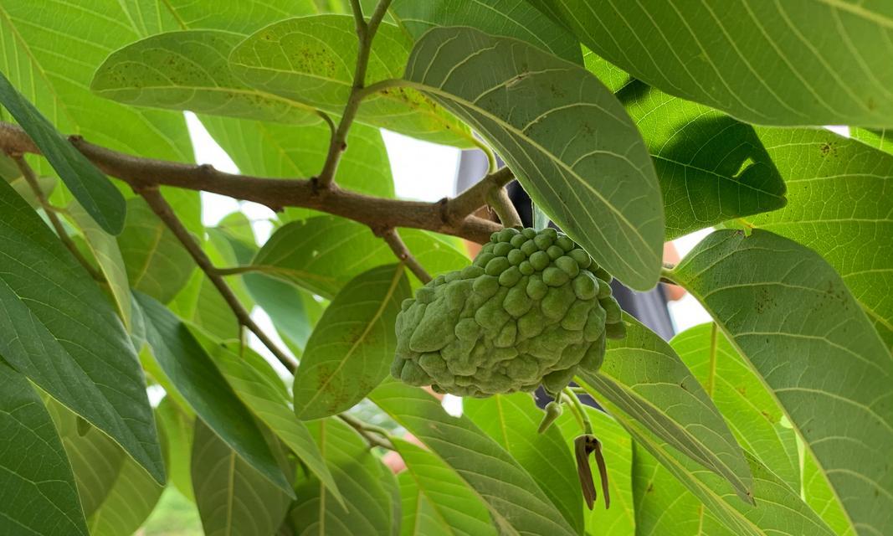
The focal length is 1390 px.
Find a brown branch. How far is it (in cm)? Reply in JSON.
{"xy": [211, 270], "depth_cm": 66.9}
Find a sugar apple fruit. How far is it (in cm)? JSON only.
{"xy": [509, 319], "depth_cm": 48.2}
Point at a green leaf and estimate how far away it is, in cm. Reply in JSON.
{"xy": [554, 142], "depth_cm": 43.2}
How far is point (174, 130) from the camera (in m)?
0.735
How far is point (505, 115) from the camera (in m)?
0.447
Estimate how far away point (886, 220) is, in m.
0.480
